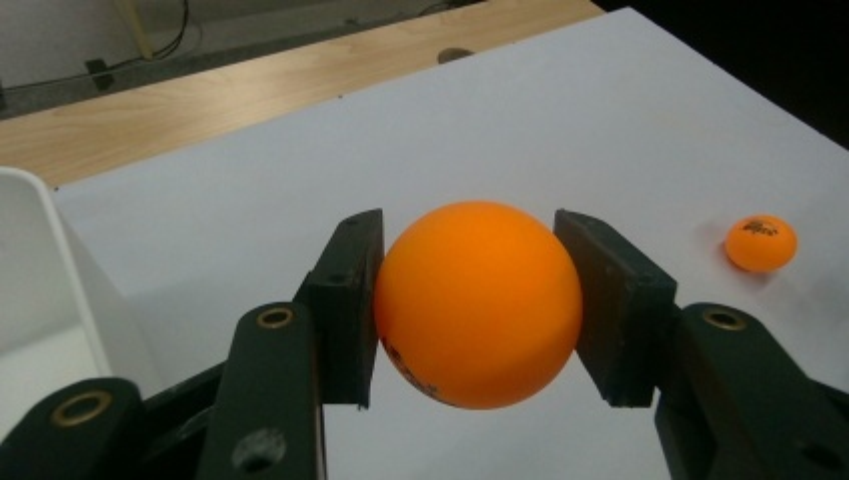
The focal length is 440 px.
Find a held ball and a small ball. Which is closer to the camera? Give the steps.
Held ball: pixel (479, 303), depth ~ 8.0 cm
Small ball: pixel (761, 243), depth ~ 28.9 cm
Depths: 8.0 < 28.9
Closer: held ball
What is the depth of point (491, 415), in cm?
23.2
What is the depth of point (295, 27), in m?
1.545
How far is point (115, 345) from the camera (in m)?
0.153
